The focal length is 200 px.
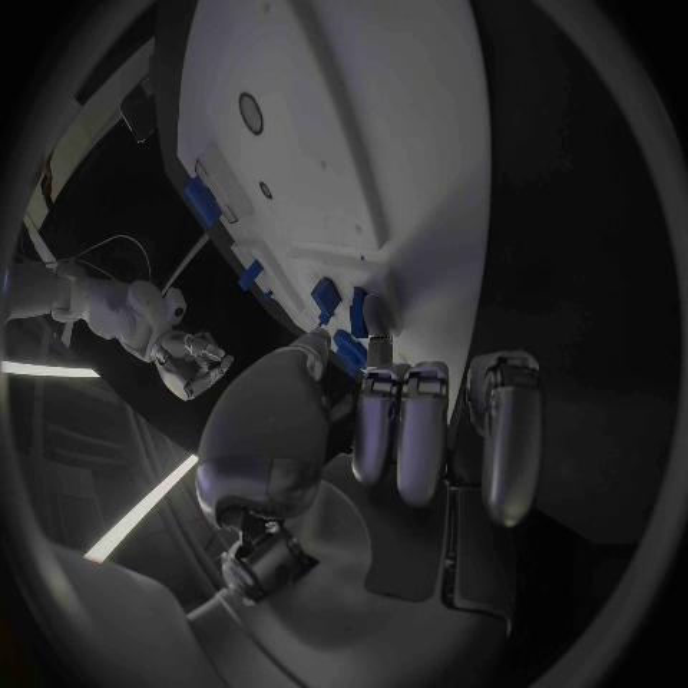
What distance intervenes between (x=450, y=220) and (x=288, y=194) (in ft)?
0.345

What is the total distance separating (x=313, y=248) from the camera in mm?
163

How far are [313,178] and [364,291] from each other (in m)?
0.074

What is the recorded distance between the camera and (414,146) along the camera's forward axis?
0.061 meters

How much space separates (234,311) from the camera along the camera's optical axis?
36.31 inches

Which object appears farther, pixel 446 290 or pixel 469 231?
pixel 446 290

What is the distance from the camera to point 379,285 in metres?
0.128

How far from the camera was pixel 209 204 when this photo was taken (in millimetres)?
200

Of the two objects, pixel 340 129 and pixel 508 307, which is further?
pixel 508 307

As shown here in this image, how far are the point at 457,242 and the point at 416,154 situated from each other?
3.9cm

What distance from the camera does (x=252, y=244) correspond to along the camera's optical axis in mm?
234

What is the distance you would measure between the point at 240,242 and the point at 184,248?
81.9 cm

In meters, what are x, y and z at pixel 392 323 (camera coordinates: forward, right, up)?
(0.145, 0.034, 0.014)

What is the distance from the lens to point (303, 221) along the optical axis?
0.131 m

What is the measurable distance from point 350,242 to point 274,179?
0.069 meters

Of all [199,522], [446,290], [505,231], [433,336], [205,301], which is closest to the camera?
[505,231]

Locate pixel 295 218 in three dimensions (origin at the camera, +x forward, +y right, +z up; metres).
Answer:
(0.133, -0.039, 0.078)

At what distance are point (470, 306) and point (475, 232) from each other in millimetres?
40

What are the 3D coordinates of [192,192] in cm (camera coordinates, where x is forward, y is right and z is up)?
(18.0, -20.7, 16.5)

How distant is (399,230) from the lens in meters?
0.098

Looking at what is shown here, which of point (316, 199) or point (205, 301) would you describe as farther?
point (205, 301)

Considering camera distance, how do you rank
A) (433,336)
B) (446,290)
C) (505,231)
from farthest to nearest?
(433,336), (446,290), (505,231)

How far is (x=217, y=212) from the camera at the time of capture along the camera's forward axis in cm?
21.2
